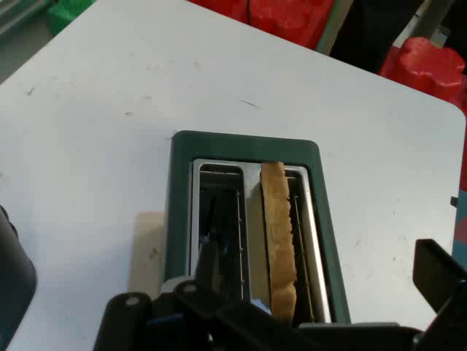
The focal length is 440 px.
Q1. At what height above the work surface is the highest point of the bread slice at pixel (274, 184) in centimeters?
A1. 21.4 centimeters

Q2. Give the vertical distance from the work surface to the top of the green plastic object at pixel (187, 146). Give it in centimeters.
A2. 16.4 centimeters

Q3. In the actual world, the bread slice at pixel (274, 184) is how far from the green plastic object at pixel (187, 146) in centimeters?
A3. 10.2 centimeters

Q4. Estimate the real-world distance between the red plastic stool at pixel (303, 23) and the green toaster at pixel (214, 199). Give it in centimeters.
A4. 69.2 centimeters

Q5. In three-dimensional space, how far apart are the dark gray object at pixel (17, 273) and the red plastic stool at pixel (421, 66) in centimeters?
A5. 74.5 centimeters

